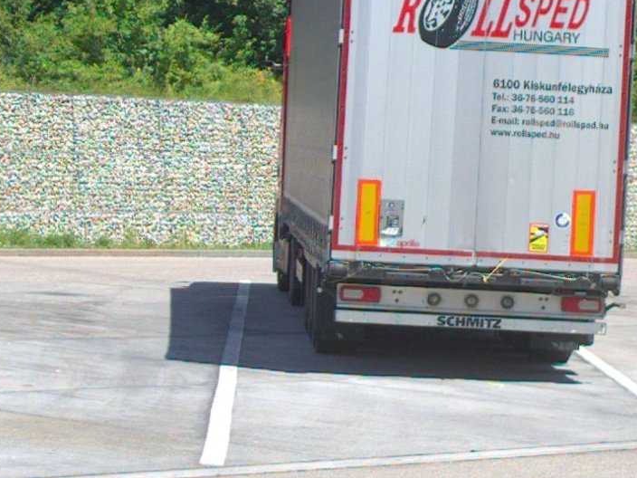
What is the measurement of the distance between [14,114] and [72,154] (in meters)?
1.34

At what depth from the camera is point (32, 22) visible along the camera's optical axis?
55256 millimetres

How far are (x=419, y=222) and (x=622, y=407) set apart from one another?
122 inches

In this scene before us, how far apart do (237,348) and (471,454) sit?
29.4 feet

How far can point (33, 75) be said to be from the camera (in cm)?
5282

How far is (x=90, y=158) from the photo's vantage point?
52.9 metres

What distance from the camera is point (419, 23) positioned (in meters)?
26.6

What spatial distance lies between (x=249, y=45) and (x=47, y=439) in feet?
129

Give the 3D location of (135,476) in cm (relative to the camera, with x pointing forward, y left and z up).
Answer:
(1829, 108, -139)

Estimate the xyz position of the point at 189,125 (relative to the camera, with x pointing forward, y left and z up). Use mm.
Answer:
(54696, 2273, 1994)

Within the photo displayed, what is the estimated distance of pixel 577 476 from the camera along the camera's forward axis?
18.6m

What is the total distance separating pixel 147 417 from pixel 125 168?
31.8 m

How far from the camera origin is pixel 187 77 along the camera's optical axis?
58.0 meters

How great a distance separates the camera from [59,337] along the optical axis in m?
29.7

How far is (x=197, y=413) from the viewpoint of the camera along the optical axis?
2239cm

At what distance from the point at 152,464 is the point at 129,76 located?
38.0m

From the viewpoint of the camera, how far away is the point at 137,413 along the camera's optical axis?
22367 mm

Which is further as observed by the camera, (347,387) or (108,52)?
(108,52)

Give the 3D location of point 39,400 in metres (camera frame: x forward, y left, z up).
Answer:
(22.75, 2.05, -1.18)
